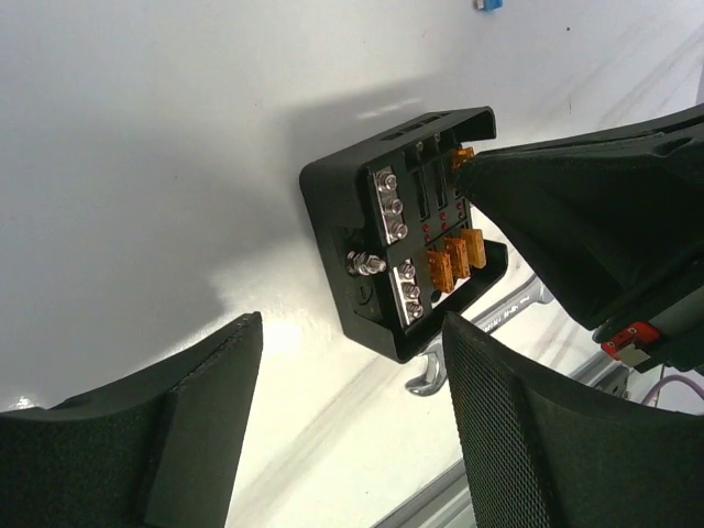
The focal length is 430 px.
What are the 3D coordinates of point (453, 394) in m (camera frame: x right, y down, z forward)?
(0.031, 0.039, 0.130)

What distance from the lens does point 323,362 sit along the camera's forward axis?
0.194 m

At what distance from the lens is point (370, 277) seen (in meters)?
0.166

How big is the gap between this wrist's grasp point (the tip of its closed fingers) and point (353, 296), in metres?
0.026

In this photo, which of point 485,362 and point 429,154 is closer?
point 485,362

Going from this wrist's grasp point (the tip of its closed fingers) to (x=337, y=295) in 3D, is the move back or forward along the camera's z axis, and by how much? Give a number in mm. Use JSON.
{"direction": "forward", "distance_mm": 35}

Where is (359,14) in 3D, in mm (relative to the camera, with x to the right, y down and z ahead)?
(3, -100, 170)

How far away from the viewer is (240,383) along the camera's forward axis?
0.121 m

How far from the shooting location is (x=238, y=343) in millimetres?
120

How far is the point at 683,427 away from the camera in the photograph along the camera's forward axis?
43 mm

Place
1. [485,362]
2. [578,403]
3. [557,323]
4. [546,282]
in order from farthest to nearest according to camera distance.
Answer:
[557,323] → [546,282] → [485,362] → [578,403]

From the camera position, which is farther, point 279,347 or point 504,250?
point 504,250

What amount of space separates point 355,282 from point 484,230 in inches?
4.73

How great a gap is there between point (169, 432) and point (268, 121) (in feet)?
0.367

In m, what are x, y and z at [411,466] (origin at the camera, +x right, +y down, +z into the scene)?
(0.036, 0.121, 0.258)

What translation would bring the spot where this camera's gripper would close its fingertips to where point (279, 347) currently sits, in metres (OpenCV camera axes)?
(-0.023, 0.015, 0.026)

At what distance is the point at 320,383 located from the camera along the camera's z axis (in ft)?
0.640

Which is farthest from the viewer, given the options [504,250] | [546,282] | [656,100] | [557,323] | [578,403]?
[656,100]

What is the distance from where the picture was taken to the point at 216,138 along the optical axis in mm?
142

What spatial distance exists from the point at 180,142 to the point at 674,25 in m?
0.504

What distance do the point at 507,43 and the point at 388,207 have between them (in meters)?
0.156

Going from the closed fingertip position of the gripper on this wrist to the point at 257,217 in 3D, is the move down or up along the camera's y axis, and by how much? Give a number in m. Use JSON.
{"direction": "up", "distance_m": 0.036}

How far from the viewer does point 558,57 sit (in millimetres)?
280

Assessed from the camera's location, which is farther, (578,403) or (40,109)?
(40,109)

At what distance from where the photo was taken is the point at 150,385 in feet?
0.277

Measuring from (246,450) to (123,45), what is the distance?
149mm

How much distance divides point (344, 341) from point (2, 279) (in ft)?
0.422
